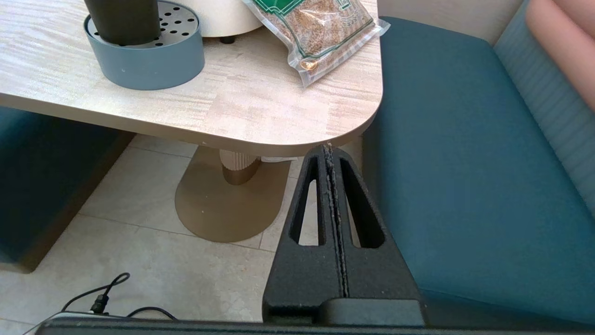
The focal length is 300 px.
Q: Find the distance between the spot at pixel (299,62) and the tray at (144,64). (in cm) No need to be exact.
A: approx. 17 centimetres
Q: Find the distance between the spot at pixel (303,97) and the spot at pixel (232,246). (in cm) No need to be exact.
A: approx. 69 centimetres
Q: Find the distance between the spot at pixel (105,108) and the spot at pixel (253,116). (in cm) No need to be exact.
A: approx. 15 centimetres
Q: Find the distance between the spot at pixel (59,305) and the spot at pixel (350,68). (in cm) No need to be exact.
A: approx. 96 centimetres
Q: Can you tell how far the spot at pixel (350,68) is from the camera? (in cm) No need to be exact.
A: approx. 41 centimetres
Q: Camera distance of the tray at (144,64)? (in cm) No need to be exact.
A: approx. 31 centimetres
